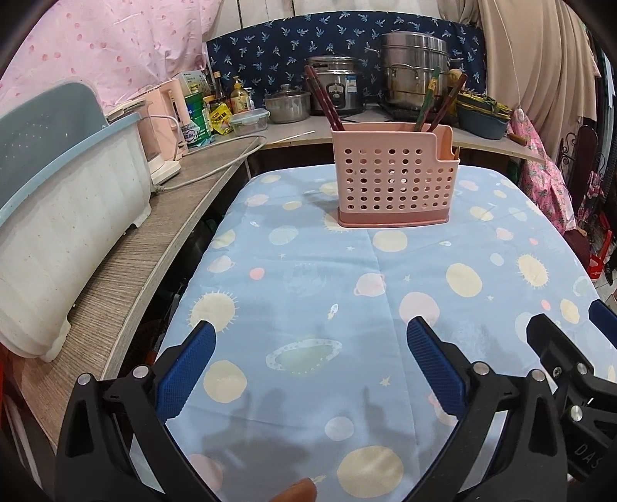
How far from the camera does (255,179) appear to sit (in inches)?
21.56

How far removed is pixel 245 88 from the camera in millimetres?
1025

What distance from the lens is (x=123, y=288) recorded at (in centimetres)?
22.3

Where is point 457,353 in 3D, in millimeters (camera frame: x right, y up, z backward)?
(58, -40, -72)

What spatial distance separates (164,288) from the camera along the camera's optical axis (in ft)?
1.731

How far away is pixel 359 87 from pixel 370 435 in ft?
3.430

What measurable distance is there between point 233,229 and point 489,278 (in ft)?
1.313

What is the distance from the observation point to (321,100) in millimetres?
275

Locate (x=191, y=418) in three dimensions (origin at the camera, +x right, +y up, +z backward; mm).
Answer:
(-117, -166, -170)

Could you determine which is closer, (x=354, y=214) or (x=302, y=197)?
(x=354, y=214)

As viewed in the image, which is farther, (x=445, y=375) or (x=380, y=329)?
(x=380, y=329)

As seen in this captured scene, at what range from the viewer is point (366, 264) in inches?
11.62

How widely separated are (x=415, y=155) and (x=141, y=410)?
34.0 cm

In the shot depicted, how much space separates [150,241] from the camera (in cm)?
29.0

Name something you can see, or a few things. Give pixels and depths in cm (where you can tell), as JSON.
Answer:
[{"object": "white-and-blue plastic bin", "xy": [58, 200]}, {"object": "green-handled utensil", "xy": [427, 98], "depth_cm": 23.6}, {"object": "tabletop", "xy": [308, 293], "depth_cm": 27.4}]

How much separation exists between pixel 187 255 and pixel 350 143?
1.474ft

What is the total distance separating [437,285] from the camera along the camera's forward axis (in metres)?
0.255

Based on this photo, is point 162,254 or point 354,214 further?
point 354,214
